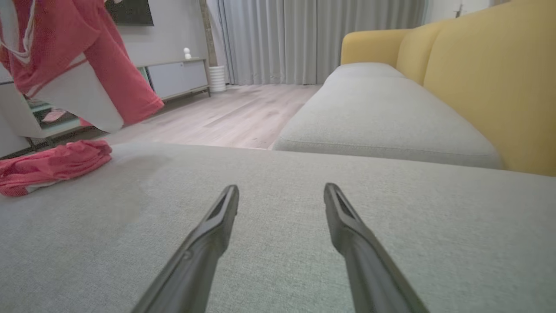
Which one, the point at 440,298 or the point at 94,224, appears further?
the point at 94,224

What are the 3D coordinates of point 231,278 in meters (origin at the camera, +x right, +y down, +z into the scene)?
(-0.040, 0.089, 0.182)

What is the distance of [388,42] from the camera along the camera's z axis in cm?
220.3

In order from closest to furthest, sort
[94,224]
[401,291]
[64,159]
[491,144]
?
[401,291] < [94,224] < [64,159] < [491,144]

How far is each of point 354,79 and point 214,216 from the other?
1.32m

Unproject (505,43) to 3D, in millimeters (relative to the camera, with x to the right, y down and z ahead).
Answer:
(611, -353, 536)

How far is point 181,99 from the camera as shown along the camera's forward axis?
9.830ft

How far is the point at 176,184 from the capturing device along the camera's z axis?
31.6 cm

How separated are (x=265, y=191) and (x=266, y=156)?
0.431ft

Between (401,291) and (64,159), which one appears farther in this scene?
(64,159)

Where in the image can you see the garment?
(56, 165)

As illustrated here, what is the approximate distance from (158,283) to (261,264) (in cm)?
14.2

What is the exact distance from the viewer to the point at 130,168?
0.38 meters

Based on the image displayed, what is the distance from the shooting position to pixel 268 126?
5.708ft

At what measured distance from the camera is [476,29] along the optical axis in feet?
2.33

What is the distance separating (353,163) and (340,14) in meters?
3.51

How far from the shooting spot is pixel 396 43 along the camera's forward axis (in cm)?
218.0

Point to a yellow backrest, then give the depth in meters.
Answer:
[490,78], 0.588 meters

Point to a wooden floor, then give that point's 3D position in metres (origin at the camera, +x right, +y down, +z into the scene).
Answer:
[234,117], at (-0.422, -0.538, 2.033)

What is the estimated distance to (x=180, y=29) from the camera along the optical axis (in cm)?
272.6
